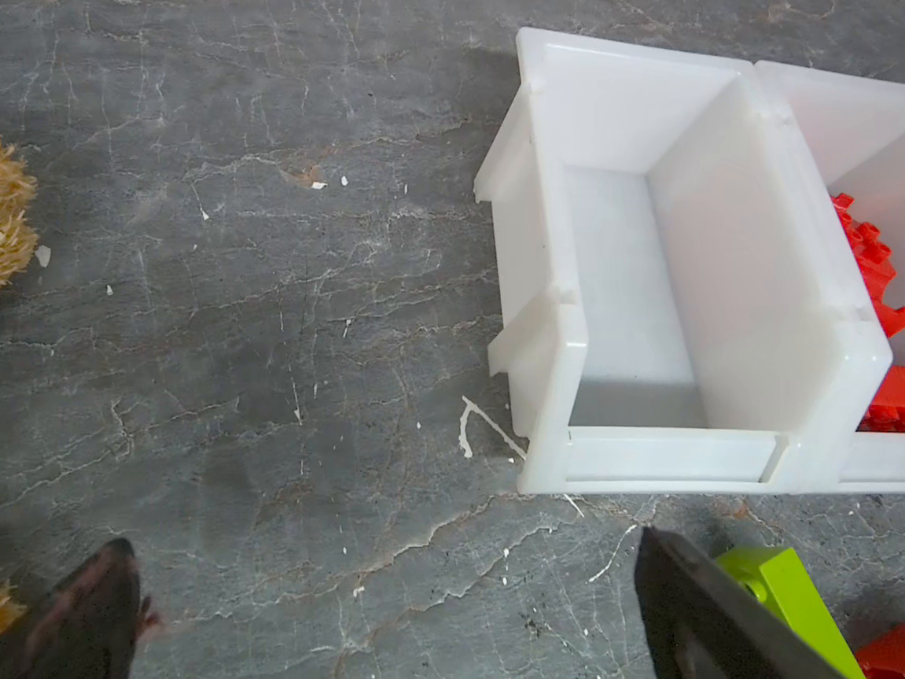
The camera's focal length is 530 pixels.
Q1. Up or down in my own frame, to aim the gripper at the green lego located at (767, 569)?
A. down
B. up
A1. A

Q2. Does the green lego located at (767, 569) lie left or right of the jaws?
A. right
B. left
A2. A

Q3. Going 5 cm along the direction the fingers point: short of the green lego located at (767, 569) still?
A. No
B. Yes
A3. B

